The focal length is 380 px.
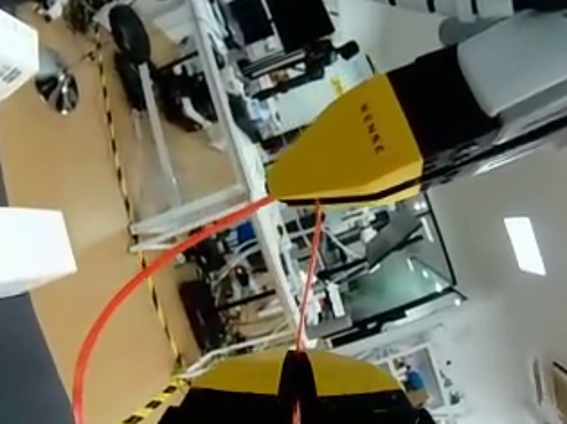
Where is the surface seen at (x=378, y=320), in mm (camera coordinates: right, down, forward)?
(1468, 1712, 5631)

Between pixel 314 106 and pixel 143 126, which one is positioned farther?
pixel 314 106

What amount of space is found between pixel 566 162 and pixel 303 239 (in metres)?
2.114

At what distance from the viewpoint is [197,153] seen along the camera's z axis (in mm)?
3508

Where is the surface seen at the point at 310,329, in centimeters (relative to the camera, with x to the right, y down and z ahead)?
(12.0, 53.8, 167.3)

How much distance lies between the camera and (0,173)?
0.369 m

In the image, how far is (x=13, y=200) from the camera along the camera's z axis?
47.04 inches

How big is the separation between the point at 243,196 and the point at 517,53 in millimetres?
1785

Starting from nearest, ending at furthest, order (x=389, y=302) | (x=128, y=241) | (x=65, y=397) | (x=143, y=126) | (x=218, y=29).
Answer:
(x=65, y=397)
(x=128, y=241)
(x=218, y=29)
(x=143, y=126)
(x=389, y=302)

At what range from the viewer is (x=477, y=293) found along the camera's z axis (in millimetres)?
4572

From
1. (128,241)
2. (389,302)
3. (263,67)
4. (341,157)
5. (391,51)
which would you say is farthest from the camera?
(389,302)

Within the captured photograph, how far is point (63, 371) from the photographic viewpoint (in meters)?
1.142

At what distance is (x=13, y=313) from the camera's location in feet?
1.077

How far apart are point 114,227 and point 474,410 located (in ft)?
14.801

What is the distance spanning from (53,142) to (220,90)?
2.897ft

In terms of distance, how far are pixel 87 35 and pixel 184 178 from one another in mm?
1395

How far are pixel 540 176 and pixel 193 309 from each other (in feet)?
9.076

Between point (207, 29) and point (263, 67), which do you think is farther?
point (263, 67)

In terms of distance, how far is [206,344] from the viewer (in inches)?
86.24

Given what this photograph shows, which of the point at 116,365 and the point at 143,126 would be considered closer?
the point at 116,365

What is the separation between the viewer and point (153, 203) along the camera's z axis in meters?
2.326

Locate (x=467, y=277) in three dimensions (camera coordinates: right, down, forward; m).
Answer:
(2.734, 1.021, 5.175)

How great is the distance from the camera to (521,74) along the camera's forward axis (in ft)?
0.238
